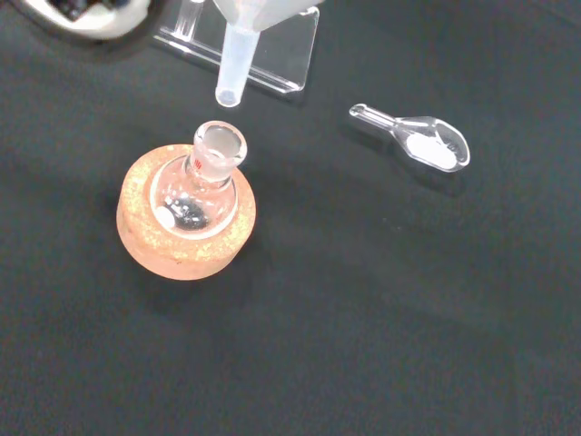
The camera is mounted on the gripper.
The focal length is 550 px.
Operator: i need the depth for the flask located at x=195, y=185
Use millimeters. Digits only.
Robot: 295
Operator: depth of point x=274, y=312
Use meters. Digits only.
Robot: 0.348
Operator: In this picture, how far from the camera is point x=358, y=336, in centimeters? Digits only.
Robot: 36.4
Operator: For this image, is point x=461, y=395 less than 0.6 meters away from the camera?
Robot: yes
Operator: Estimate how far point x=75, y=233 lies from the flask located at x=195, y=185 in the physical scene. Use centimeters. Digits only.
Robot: 8.2
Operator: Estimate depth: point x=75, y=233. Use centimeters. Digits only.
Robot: 32.1
